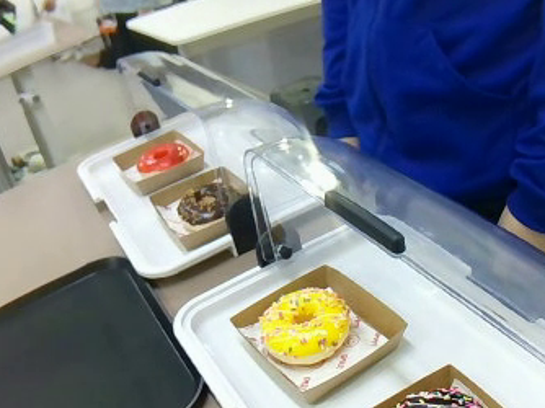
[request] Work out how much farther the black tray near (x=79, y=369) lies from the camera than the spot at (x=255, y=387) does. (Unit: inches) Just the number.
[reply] 3.3
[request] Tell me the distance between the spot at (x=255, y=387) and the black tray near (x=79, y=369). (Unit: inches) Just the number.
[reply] 8.9
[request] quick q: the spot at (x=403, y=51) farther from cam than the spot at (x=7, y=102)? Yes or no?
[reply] no
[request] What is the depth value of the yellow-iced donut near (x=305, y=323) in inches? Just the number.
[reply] 22.9
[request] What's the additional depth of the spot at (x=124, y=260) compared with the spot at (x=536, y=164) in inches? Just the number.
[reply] 9.5
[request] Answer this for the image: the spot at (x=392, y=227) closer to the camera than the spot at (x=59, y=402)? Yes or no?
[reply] yes
